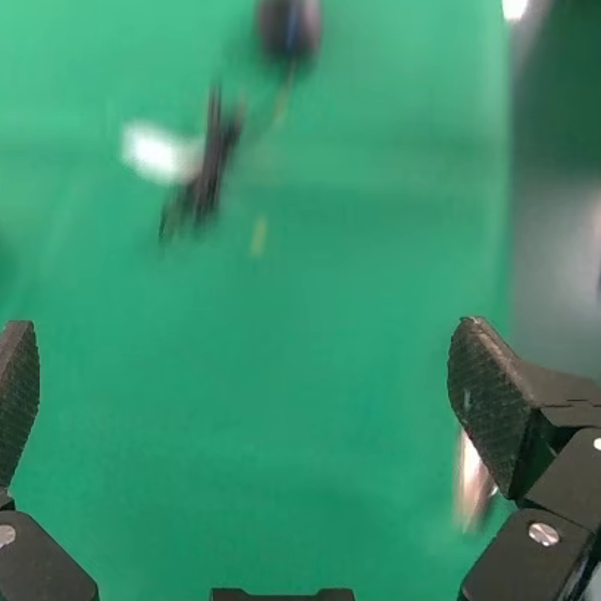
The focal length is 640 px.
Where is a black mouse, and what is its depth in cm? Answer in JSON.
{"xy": [288, 9], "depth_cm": 56.1}
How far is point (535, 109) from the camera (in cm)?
163.1
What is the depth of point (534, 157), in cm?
155.0
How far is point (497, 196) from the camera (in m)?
0.483
